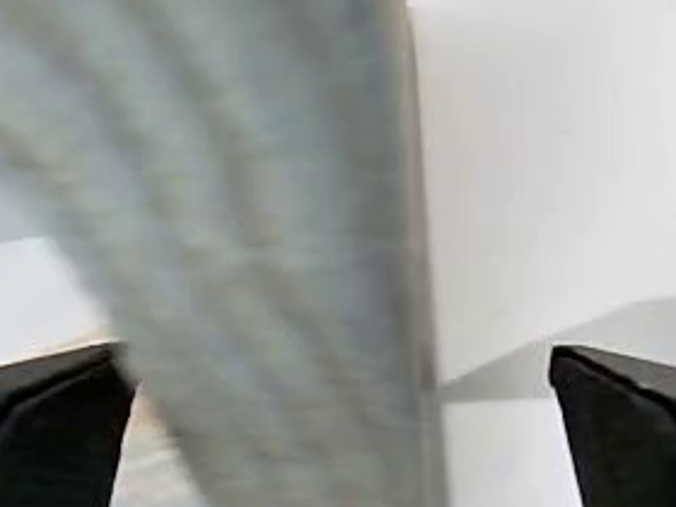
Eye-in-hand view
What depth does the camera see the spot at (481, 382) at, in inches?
6.0
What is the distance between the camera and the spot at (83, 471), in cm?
8.0
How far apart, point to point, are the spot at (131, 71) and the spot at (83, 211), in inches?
0.6
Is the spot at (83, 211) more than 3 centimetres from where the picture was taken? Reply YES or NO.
YES
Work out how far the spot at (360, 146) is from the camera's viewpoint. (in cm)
6.4
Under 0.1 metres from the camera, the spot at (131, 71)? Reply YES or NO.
YES
